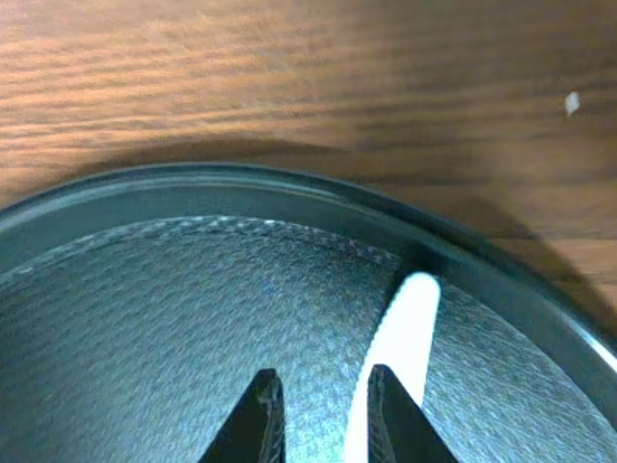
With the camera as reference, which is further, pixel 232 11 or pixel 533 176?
pixel 232 11

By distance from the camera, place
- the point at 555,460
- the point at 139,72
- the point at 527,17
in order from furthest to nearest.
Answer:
1. the point at 139,72
2. the point at 527,17
3. the point at 555,460

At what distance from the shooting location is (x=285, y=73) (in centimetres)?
19.2

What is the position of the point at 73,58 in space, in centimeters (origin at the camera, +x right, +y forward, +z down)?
(-9.5, 20.7, -7.1)

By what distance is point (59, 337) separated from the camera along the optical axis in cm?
19.4

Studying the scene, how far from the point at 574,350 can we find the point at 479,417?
3.7cm

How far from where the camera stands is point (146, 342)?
188 millimetres

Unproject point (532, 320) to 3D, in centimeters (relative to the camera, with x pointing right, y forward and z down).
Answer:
(7.1, 15.8, 2.8)

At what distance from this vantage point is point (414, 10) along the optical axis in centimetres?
18.6

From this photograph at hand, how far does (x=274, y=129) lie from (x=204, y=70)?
1.48 inches

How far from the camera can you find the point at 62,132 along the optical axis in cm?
20.5

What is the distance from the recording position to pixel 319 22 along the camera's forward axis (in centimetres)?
19.2

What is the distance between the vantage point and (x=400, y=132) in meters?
0.18

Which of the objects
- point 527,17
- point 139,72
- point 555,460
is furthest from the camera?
point 139,72

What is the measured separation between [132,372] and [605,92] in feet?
0.64

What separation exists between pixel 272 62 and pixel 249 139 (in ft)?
0.10

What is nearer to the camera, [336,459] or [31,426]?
[336,459]

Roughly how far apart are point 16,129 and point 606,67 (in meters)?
0.23

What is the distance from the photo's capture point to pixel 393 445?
0.07 meters

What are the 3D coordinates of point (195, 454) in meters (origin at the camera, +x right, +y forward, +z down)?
(-0.040, 0.181, 0.079)

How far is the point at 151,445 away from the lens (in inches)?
7.24

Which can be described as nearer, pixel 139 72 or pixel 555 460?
pixel 555 460

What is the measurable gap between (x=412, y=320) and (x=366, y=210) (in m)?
0.04
